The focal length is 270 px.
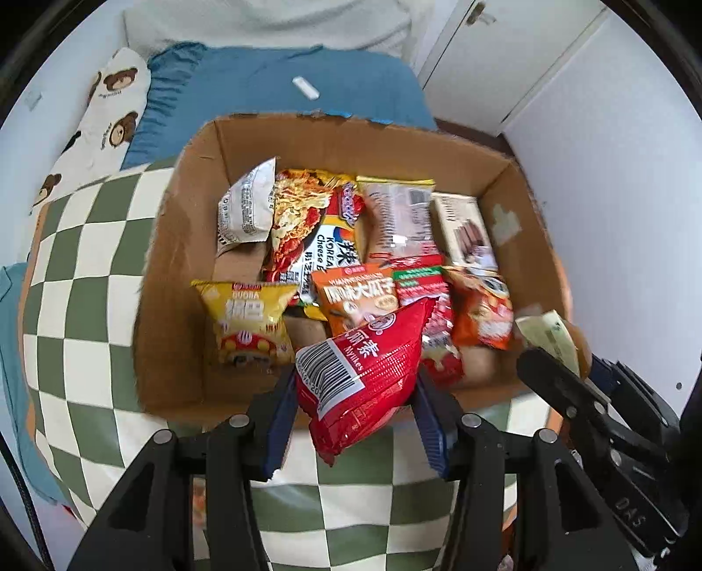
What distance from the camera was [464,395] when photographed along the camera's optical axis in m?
0.22

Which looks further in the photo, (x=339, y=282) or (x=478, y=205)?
(x=478, y=205)

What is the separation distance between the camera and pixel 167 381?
0.15 metres

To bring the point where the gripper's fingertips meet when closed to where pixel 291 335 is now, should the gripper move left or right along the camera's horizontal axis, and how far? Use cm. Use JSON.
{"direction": "left", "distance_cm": 5.5}

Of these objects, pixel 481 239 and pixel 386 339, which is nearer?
pixel 386 339

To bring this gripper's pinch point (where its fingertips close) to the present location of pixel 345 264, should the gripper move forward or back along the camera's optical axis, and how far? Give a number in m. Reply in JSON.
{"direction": "forward", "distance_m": 0.110}

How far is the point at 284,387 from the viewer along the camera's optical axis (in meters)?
0.10

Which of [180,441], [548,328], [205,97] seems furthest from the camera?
[205,97]

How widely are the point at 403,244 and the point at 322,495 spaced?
274 millimetres

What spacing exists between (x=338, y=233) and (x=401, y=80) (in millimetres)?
1150

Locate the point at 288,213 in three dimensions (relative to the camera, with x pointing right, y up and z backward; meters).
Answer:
(-0.061, 0.076, -0.240)

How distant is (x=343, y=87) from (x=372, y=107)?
161mm

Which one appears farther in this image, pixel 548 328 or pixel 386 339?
pixel 548 328

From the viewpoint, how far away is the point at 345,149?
0.24 metres

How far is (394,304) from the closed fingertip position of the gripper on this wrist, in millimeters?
126

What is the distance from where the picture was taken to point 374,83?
0.86 m

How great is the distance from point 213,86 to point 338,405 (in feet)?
3.82

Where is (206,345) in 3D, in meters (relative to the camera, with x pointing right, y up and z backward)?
(-0.136, -0.048, -0.221)

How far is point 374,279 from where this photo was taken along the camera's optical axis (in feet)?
0.81

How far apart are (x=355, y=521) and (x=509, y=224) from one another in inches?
15.03

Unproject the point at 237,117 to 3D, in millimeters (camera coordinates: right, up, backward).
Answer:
(-103, 157, -184)

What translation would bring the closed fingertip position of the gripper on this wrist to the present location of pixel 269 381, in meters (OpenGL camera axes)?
(-0.075, -0.043, -0.095)

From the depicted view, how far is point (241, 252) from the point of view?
25.3 centimetres

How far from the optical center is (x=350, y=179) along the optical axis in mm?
271

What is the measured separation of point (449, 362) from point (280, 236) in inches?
7.84

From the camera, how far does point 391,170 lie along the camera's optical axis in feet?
0.88

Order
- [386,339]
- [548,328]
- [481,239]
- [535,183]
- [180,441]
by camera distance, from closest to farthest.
[180,441] → [386,339] → [548,328] → [481,239] → [535,183]
